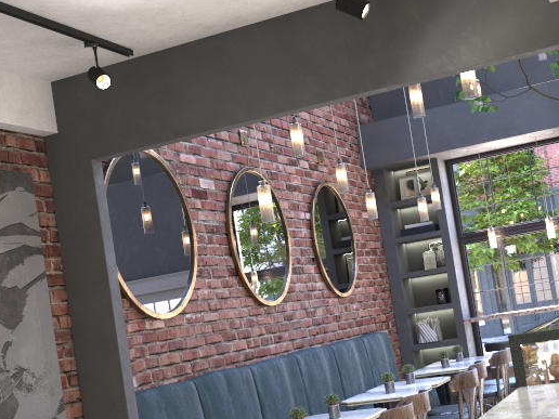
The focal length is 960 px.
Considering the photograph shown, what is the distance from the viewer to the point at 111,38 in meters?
5.00

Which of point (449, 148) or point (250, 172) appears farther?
point (449, 148)

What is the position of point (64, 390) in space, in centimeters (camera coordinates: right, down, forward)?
(-121, 101, 534)

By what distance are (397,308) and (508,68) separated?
121 inches

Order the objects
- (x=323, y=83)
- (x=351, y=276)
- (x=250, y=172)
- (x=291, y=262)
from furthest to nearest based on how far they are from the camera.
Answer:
(x=351, y=276) > (x=291, y=262) > (x=250, y=172) > (x=323, y=83)

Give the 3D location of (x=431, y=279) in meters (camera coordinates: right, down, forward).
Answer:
(1.83, 0.85, 11.49)

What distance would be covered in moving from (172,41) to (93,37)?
483 millimetres

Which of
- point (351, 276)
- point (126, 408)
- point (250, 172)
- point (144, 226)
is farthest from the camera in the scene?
point (351, 276)

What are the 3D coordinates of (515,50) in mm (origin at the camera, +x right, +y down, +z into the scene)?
(1108, -746, 4563)

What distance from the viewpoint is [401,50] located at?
4.79m

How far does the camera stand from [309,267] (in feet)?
29.7

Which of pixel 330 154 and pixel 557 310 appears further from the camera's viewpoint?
pixel 557 310

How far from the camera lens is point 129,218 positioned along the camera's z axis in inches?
246

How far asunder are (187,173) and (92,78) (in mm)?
2361

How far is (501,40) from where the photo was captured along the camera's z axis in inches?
181

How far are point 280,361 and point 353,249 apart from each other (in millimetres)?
2811

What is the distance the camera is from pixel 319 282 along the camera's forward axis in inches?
363

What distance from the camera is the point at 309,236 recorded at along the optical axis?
921cm

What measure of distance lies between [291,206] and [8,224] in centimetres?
413

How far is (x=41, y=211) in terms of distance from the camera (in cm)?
547

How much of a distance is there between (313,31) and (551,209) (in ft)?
22.1

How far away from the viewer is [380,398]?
7011 millimetres

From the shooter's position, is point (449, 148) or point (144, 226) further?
point (449, 148)
